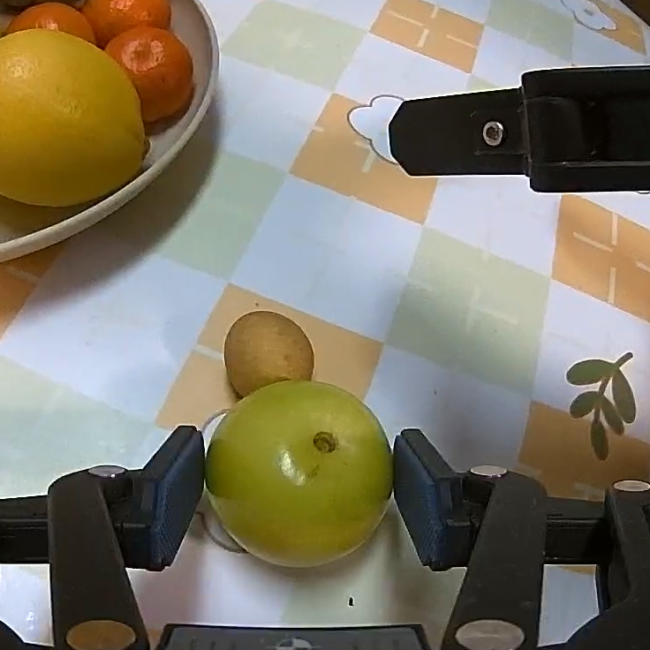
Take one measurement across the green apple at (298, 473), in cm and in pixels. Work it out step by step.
True size ≈ 4.4 cm
Endpoints: (298, 380), (298, 567)
Size in pixels = 567 - 380 = 187 px
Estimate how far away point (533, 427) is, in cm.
20.9
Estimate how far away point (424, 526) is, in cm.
11.4
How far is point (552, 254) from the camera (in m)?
0.253
